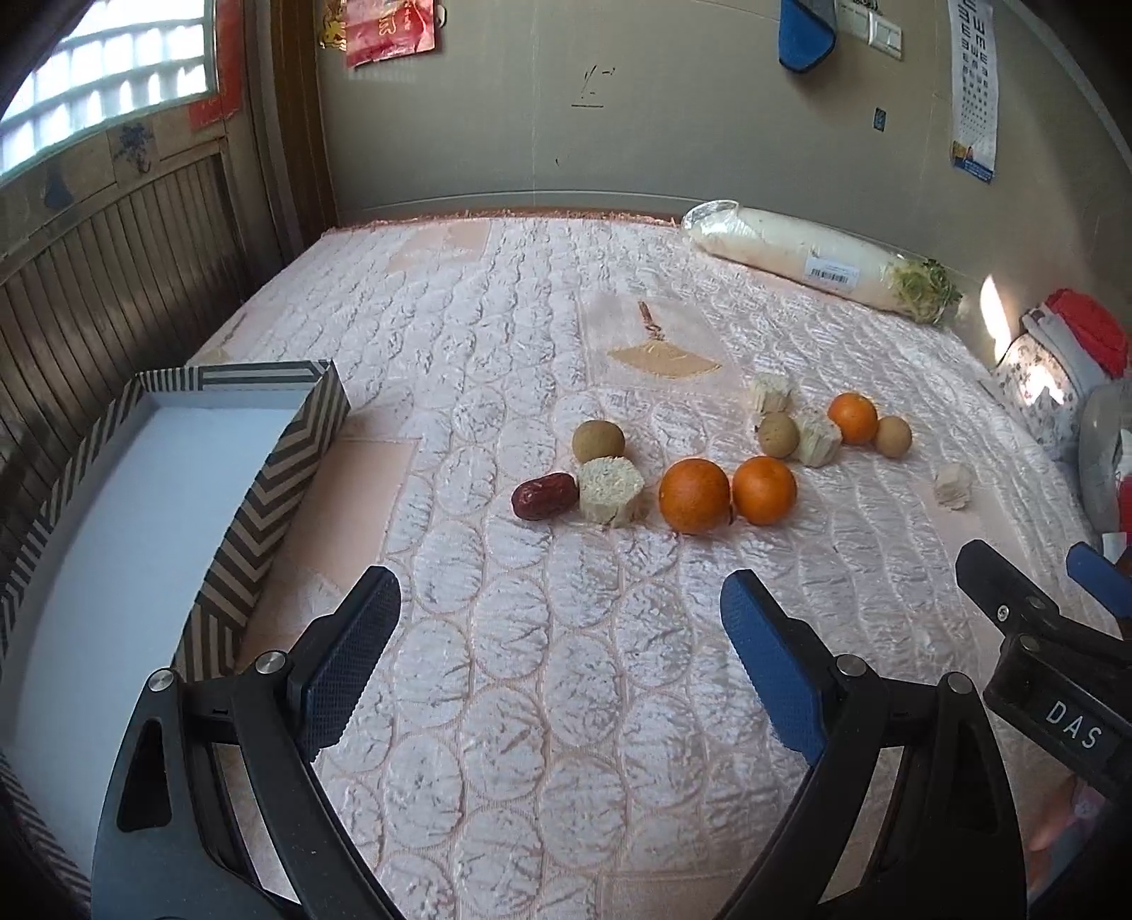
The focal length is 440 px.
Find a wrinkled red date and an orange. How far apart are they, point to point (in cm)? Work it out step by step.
Wrinkled red date: at (544, 496), depth ≈ 18.2 cm
Orange: at (764, 487), depth ≈ 17.8 cm
Gap in the image plane ≈ 9.7 cm
Depth gap = 18.2 − 17.8 = 0.4 cm
Distance = √(gap in the image plane² + depth gap²) = √(9.7² + 0.4²) = 9.7 cm
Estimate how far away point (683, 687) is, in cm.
14.2
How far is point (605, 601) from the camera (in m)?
0.17
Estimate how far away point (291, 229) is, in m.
0.55
